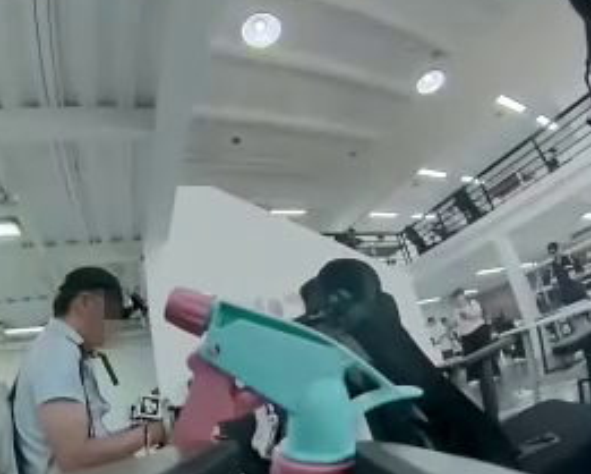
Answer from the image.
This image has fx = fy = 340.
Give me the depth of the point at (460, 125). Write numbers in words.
Six hundred forty-three centimetres
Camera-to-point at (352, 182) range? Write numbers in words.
Eight hundred thirty-four centimetres
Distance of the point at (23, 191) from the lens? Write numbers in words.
Two hundred thirty centimetres
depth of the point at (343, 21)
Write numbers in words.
Four hundred ninety-eight centimetres
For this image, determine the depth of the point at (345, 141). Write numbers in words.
Seven hundred fifty-seven centimetres
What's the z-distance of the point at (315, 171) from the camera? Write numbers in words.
Eight hundred twenty-seven centimetres
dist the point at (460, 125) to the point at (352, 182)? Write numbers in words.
Two hundred eighty-five centimetres
